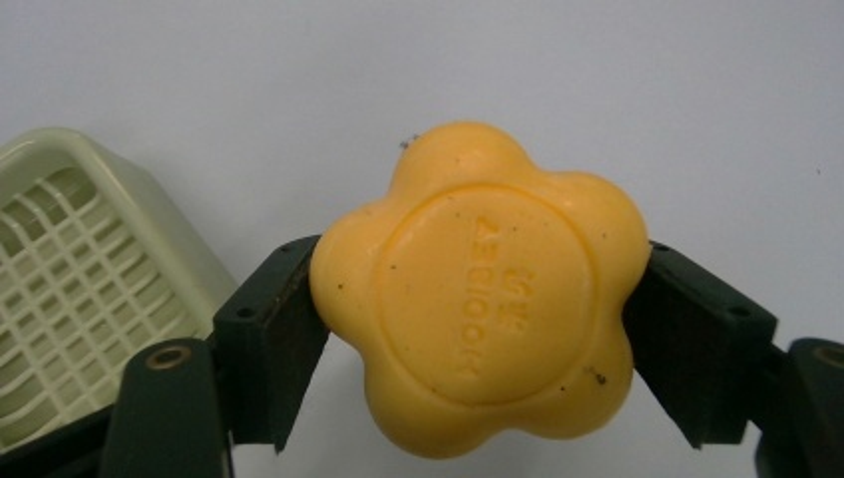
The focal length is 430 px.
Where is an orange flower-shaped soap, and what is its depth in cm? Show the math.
Position in the image: (476, 273)
Endpoints: (363, 358), (638, 213)
Size in the image = sqrt((638 - 363)^2 + (358 - 213)^2) = 311 px
True size ≈ 5.3 cm
Depth = focal length * true size / size in the image = 430 * 5.3 / 311 = 7.3 cm
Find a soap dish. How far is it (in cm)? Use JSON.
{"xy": [116, 283], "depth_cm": 14.9}
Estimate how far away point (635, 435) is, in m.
0.14
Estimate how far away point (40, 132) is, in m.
0.15
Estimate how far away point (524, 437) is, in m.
0.14
